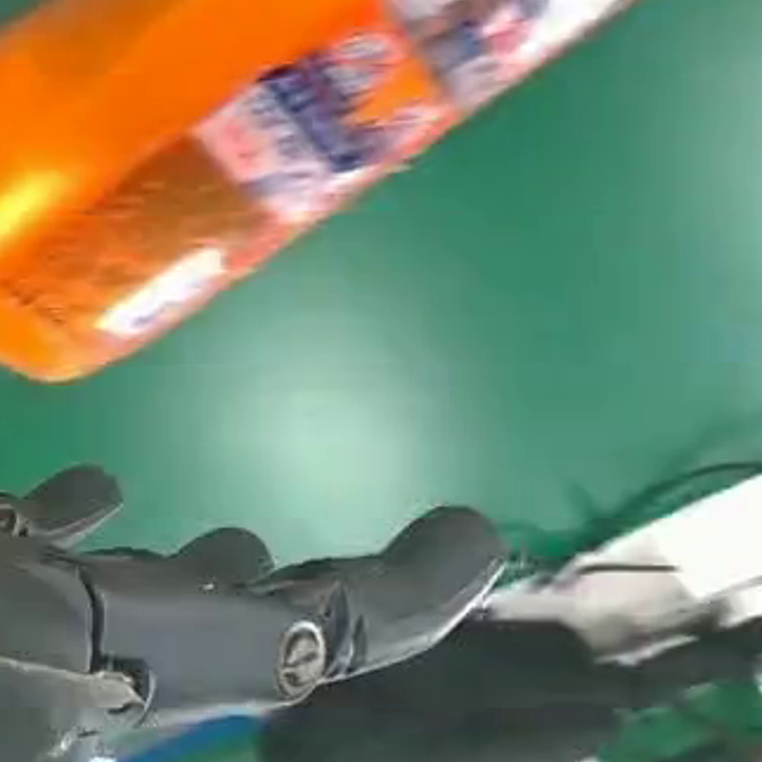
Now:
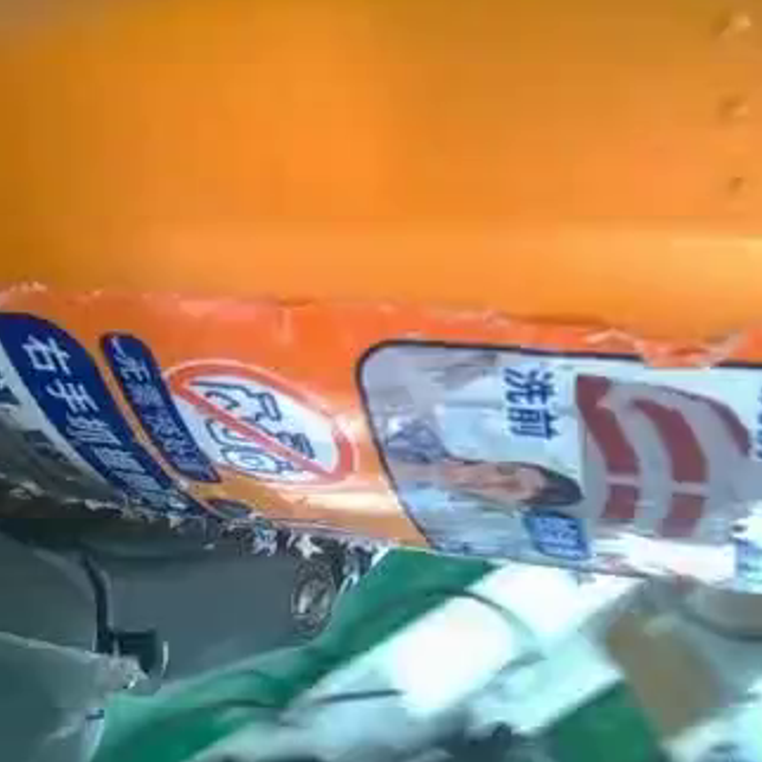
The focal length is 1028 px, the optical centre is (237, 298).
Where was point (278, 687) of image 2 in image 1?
[551, 545]
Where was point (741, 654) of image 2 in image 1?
out of view
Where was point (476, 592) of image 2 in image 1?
out of view
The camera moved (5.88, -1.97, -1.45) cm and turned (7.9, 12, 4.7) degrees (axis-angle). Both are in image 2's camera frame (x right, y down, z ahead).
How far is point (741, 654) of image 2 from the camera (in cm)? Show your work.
Same point in image 1: out of view, so can't triangulate
Depth ≈ 88.5 cm
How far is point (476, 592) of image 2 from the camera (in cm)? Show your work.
Same point in image 1: out of view, so can't triangulate
Depth ≈ 74.3 cm
